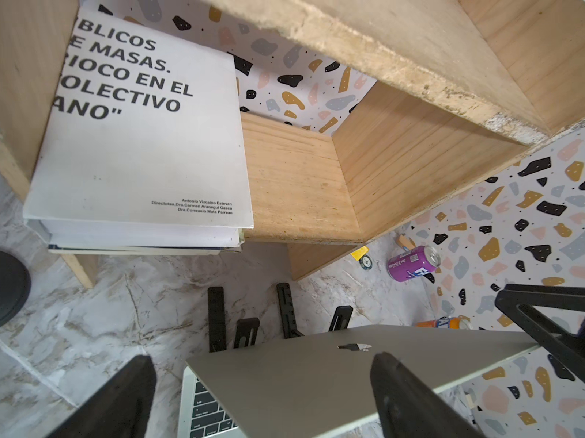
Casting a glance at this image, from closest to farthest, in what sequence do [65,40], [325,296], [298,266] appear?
[65,40]
[298,266]
[325,296]

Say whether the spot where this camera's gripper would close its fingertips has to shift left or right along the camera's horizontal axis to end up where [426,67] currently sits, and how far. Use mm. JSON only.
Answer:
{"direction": "right", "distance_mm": 81}

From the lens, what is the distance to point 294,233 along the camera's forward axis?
32.4 centimetres

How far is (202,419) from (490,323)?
2.449 feet

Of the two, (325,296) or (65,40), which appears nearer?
(65,40)

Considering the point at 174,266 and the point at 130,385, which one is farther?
the point at 174,266

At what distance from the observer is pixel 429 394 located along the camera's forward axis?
0.075m

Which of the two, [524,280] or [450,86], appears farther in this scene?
[524,280]

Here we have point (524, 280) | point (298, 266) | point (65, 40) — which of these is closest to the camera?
point (65, 40)

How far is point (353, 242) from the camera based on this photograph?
381mm

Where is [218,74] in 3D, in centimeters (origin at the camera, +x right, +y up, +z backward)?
(-8.3, 15.0, -27.3)

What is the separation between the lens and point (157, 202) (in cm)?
17.6

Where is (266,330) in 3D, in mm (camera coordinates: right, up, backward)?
(-52, -202, -464)

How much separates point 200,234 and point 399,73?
172mm

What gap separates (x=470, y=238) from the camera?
74.9cm

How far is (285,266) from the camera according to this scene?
1.788 ft

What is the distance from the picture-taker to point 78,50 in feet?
0.667

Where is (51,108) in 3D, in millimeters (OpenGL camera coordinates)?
(-184, 79, -172)

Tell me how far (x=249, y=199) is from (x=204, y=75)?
0.480 ft

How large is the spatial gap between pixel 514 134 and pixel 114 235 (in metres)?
0.316

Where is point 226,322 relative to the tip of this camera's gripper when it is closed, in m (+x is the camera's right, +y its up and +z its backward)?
(-0.111, -0.123, -0.339)

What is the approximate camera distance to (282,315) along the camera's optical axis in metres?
0.483

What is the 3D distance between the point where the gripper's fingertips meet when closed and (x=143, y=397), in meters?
0.043

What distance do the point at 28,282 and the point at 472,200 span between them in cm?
99.1

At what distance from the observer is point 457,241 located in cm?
77.6

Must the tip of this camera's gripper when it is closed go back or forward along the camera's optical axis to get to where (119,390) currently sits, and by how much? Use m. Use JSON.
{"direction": "back", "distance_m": 0.028}

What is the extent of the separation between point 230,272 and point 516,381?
0.714 metres
